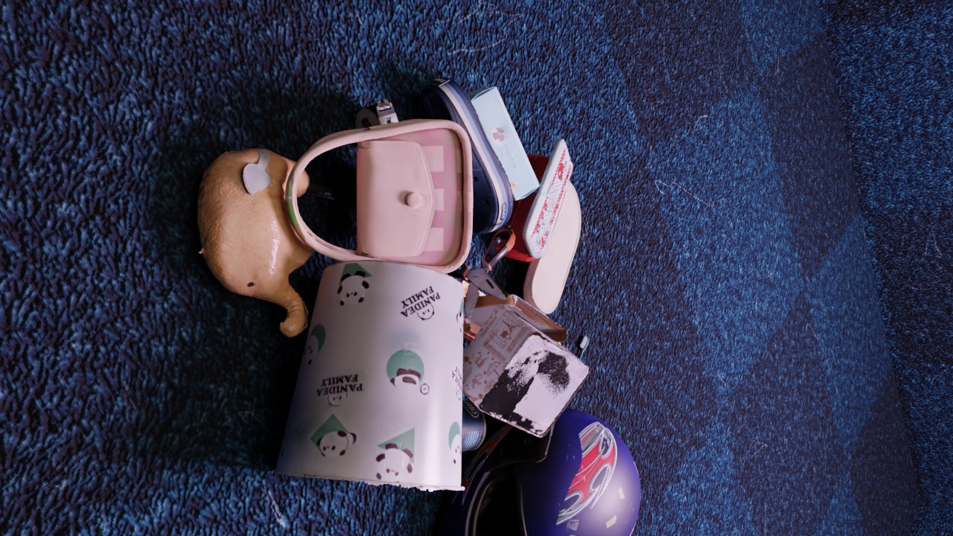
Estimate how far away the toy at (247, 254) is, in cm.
80.9
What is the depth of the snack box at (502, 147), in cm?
106.0
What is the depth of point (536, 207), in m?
1.080
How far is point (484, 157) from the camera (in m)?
0.979
